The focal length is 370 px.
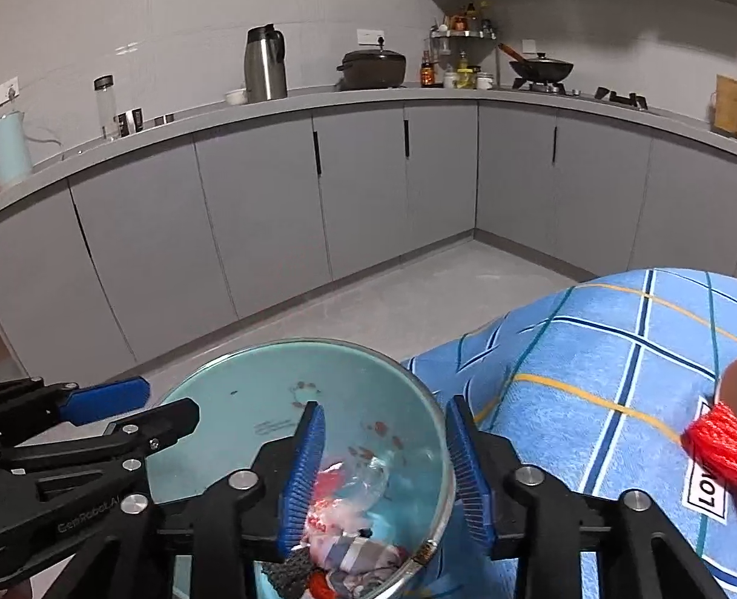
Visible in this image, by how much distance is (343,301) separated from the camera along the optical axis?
145.5 cm

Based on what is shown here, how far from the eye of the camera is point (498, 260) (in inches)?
65.06

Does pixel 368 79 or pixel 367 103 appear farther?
pixel 368 79

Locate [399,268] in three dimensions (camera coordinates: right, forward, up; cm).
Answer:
(13.6, 165.0, 14.0)

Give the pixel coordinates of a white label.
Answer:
(704, 490)

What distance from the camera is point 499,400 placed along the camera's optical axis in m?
0.232

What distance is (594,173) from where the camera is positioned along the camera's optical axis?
118.4 cm

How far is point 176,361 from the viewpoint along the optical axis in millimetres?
1165

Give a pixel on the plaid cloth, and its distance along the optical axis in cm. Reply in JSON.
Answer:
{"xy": [362, 560], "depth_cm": 25.6}

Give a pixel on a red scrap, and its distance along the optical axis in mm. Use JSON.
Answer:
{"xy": [320, 587], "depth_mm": 261}

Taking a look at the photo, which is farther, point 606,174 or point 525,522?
point 606,174

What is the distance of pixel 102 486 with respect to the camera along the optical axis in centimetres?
7.8

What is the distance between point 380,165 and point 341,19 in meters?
0.921

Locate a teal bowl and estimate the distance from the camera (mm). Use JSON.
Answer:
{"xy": [241, 378], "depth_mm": 293}

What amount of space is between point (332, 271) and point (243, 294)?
14.14 inches

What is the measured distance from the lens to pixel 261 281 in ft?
4.096

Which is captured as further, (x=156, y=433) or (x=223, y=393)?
(x=223, y=393)

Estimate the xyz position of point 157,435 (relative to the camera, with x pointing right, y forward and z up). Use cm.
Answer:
(-8.8, 12.9, -5.5)

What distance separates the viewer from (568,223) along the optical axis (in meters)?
1.373

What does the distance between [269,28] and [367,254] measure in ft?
3.060

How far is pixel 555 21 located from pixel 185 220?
200.9 cm
